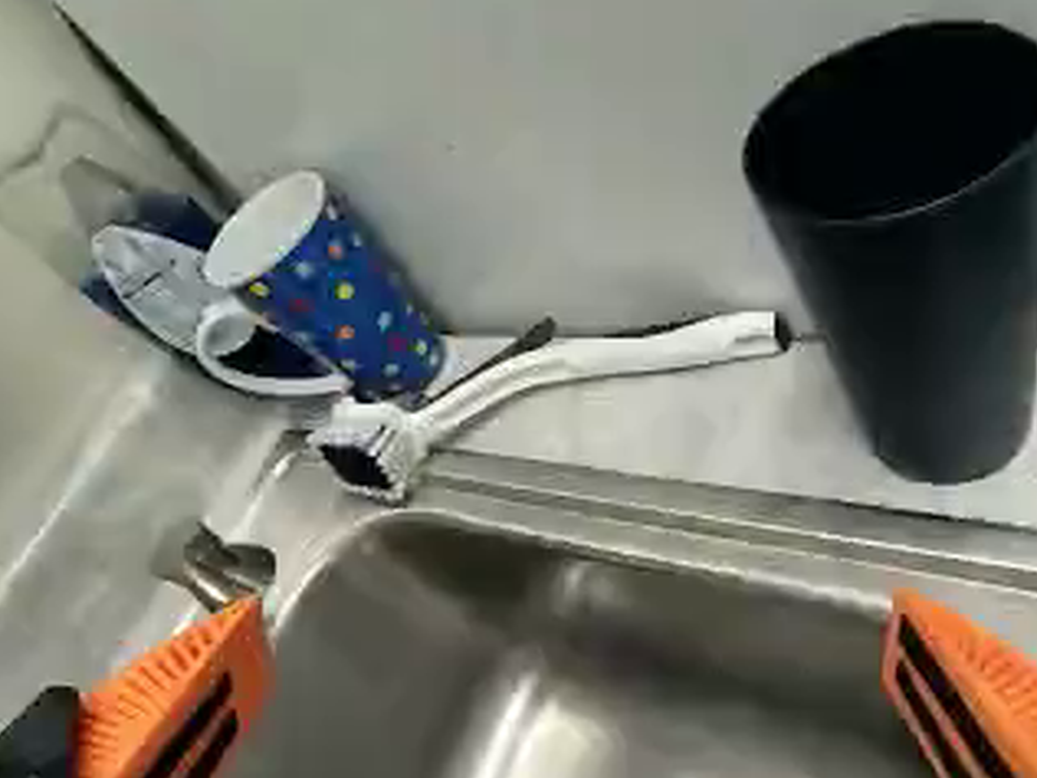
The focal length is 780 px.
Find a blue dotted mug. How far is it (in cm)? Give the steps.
Location: (293, 254)
Endpoints: (218, 234), (435, 326)
Size in pixels = sqrt((435 - 218)**2 + (326 - 234)**2) = 236 px
Actual size ~ 14.4 cm
Depth = focal length * actual size / size in pixels = 780 * 14.4 / 236 = 47.6 cm
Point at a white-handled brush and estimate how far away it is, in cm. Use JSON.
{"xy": [375, 444], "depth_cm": 46.0}
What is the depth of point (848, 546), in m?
0.35
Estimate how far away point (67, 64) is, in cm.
49.6
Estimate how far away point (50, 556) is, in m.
0.49
